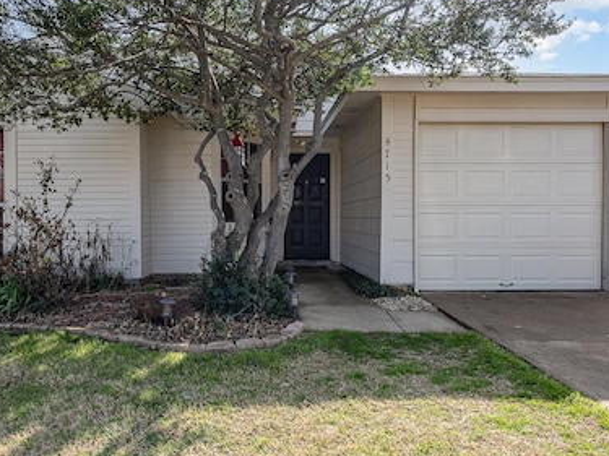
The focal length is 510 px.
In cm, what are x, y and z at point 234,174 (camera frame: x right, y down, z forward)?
(-80, -60, 567)

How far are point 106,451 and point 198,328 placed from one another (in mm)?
2064

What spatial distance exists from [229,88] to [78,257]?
11.3 feet

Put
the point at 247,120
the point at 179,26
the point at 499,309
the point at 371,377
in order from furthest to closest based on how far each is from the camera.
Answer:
the point at 247,120, the point at 499,309, the point at 179,26, the point at 371,377

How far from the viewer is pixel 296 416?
3022 millimetres

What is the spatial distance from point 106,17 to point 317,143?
250 centimetres

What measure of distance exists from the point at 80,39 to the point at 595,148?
21.8ft

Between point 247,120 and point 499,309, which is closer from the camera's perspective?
point 499,309

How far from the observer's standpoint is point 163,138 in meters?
8.22

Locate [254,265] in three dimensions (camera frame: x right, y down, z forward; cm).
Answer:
(-57, 41, 557)

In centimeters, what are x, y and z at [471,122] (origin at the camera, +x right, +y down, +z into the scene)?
(228, -145, 709)

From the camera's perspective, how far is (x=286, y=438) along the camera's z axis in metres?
2.72

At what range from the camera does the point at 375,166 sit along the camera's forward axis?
7492mm

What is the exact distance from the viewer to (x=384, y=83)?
664 centimetres

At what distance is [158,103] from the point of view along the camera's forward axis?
272 inches

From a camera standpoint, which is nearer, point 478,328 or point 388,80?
point 478,328

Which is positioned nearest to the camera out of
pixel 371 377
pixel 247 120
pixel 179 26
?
pixel 371 377

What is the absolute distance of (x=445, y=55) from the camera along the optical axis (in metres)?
5.52

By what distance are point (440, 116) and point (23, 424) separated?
238 inches

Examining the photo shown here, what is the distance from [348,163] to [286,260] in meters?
2.38

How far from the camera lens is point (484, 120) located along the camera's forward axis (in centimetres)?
706

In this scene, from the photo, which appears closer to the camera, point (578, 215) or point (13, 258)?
point (13, 258)

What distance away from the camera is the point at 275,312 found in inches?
206
